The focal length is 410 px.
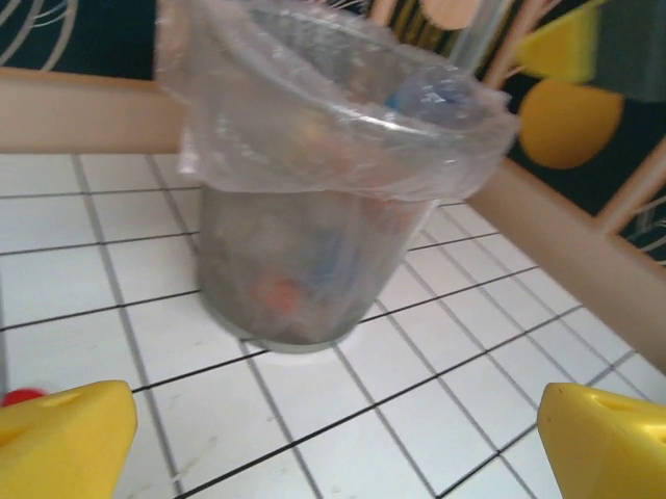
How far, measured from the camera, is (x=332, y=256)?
1.150ft

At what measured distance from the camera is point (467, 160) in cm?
29.2

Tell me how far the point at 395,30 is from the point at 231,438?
73.0 centimetres

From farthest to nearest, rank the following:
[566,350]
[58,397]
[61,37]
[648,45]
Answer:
[566,350]
[61,37]
[648,45]
[58,397]

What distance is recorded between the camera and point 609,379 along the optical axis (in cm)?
58.1

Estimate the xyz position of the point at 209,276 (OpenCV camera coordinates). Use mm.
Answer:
(-125, 25, 425)

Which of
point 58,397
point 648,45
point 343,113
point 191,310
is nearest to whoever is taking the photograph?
point 58,397

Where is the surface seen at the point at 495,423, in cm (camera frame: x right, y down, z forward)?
(18.5, 19.3, 45.9)

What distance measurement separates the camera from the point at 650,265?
2.247ft

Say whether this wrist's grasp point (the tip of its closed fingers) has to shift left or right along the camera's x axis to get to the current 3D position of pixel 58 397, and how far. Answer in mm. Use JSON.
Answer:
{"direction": "left", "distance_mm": 55}

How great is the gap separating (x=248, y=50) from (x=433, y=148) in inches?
5.25

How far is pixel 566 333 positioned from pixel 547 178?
32.2 centimetres

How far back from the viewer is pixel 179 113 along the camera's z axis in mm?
639

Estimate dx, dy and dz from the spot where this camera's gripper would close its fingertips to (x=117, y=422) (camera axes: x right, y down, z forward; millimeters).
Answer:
(-47, 2, -7)

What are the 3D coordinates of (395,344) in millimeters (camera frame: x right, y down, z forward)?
(80, 114, 504)

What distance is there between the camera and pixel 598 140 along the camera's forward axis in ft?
2.366

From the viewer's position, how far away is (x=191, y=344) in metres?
0.414

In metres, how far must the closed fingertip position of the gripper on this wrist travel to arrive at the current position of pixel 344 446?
0.326

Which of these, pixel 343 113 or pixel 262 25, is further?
pixel 262 25

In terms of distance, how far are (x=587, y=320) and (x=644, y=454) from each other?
73.0 cm

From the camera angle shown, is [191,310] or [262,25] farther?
[191,310]

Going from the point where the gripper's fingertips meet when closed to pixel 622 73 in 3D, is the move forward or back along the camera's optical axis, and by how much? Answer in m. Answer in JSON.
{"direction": "forward", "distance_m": 0.106}

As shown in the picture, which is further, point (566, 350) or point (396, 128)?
point (566, 350)

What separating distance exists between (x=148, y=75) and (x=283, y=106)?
42.8cm

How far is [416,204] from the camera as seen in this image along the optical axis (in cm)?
33.1

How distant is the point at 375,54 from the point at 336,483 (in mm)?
438

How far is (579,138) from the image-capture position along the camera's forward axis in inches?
29.37
